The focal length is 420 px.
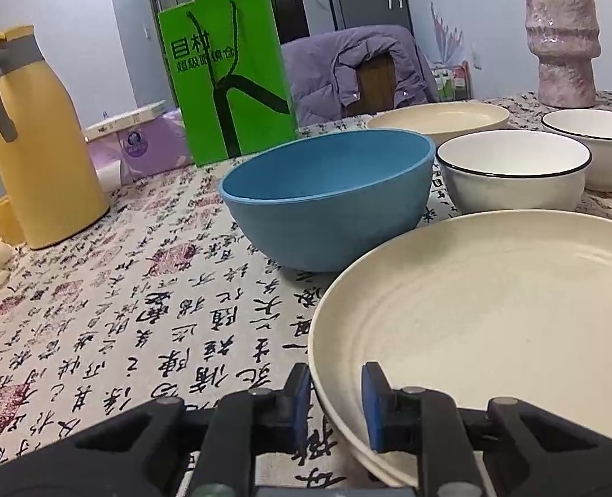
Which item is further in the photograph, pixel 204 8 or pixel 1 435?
pixel 204 8

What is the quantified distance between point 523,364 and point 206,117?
24.35 inches

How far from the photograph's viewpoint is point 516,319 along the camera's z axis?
0.192 meters

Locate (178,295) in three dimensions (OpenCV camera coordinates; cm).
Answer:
(-10.0, 3.6, 31.8)

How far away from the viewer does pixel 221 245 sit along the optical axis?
1.247ft

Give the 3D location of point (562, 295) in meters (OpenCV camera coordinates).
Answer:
(0.136, 0.024, 0.194)

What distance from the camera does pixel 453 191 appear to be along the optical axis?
28.1 cm

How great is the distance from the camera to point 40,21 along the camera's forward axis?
2.323 meters

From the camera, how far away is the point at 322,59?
1266 mm

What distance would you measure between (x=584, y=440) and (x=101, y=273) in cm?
41.8

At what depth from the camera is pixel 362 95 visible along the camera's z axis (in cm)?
128.3

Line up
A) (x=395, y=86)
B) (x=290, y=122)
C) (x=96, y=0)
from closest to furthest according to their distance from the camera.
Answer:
(x=290, y=122) < (x=395, y=86) < (x=96, y=0)

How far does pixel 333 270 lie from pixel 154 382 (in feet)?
0.436

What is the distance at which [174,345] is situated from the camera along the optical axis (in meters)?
0.262

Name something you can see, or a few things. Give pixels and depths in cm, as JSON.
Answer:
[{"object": "blue bowl", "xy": [325, 202], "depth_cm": 22.6}, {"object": "green paper bag", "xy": [228, 74], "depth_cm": 62.4}, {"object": "large cream plate", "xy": [510, 321], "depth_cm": 19.2}, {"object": "smaller cream plate", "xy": [440, 117], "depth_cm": 61.7}, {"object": "yellow jug", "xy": [40, 141], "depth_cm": 47.6}]

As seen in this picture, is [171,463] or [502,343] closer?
[171,463]

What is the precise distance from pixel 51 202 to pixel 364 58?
1.064 meters

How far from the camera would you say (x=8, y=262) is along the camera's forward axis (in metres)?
0.522
